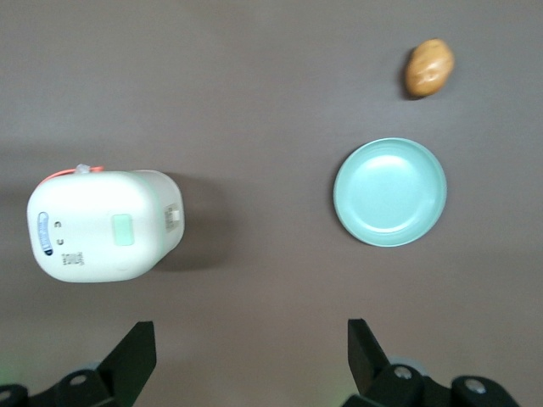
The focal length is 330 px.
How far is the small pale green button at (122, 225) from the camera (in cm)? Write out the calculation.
True span ≈ 4.3 cm
Edges: (121, 215), (124, 245)
Span in pixels = √((124 - 121)² + (245 - 215)²) = 30 px
Depth = focal length × true span / span in pixels = 330 × 4.3 / 30 = 47.3 cm
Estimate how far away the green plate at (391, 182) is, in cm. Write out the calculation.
True span ≈ 20.0 cm
Edges: (333, 192), (445, 192)
Span in pixels = 445 - 333 = 112 px
Depth = focal length × true span / span in pixels = 330 × 20.0 / 112 = 58.9 cm
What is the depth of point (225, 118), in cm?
60.9
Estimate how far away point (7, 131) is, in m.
0.63
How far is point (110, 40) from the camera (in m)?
0.60
